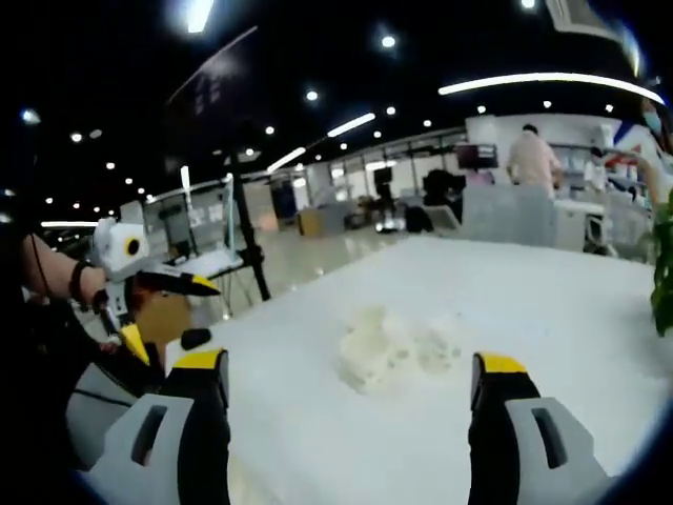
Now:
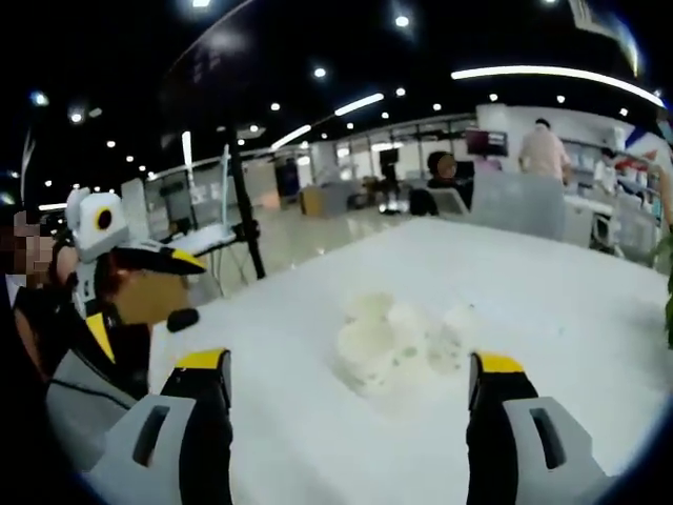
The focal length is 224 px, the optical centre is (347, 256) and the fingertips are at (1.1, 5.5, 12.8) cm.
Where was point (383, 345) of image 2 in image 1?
[379, 349]
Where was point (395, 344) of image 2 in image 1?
[389, 348]
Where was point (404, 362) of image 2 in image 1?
[398, 363]
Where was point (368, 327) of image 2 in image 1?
[365, 334]
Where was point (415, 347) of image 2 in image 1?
[407, 350]
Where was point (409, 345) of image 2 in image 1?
[401, 348]
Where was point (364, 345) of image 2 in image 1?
[362, 349]
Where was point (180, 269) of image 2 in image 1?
[197, 292]
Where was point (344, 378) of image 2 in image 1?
[347, 380]
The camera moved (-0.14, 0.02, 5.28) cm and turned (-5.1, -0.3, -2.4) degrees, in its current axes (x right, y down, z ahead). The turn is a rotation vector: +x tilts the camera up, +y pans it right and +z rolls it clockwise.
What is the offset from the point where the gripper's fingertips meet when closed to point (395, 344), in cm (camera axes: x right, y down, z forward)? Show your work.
Same point in image 1: (389, 348)
Lens distortion: too large to triangulate
Depth ≈ 25.9 cm
Right of the camera ≈ 6.0 cm
Down from the camera ≈ 11.0 cm
Offset = (right, down, depth) − fingertips = (6.0, 11.0, 25.9) − (1.1, 5.5, 12.8) = (4.9, 5.5, 13.1) cm
Is that point where the fingertips would close? no
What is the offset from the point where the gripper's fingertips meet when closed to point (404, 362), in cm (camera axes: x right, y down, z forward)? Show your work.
Same point in image 1: (398, 363)
Lens distortion: too large to triangulate
Depth ≈ 26.8 cm
Right of the camera ≈ 7.5 cm
Down from the camera ≈ 14.2 cm
Offset = (right, down, depth) − fingertips = (7.5, 14.2, 26.8) − (1.1, 5.5, 12.8) = (6.4, 8.7, 14.0) cm
Is that point where the fingertips would close? no
